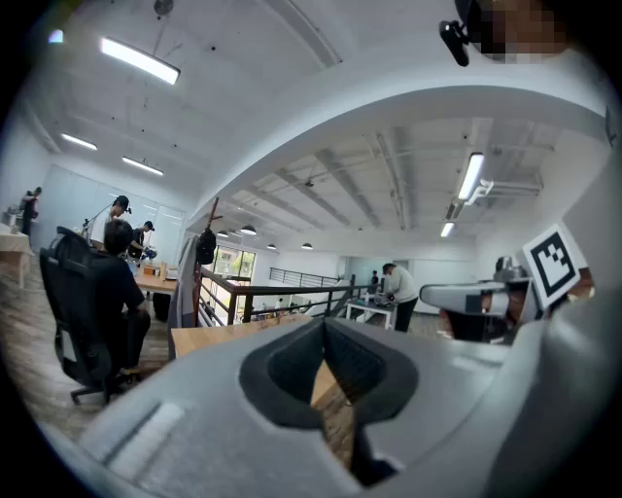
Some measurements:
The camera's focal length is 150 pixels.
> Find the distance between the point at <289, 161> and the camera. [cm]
It's roughly 116.7 centimeters from the lens.
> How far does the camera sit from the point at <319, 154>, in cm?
The point at <319, 154> sits about 248.7 centimeters away.
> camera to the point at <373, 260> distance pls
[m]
5.411 meters.
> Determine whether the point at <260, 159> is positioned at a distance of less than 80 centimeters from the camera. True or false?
false
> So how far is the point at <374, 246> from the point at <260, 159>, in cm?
515.1 centimeters or so.
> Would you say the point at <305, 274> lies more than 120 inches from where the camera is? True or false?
true
